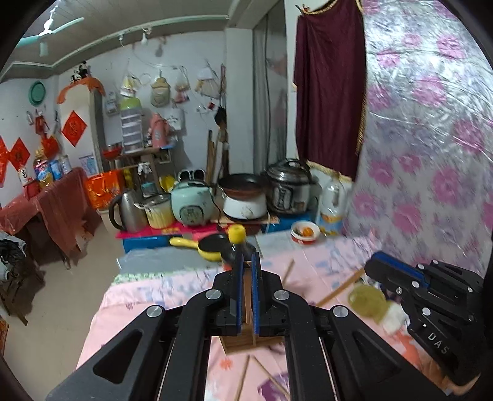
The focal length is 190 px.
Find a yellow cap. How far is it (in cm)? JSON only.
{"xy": [236, 237], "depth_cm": 36.2}
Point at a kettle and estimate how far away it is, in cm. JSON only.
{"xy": [126, 211], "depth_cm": 84.0}
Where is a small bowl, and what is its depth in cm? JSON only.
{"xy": [305, 232], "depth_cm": 75.6}
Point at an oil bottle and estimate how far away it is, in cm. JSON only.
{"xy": [333, 204], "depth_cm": 76.9}
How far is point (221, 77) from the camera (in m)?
1.82
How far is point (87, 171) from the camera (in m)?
1.60
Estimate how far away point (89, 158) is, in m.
1.56
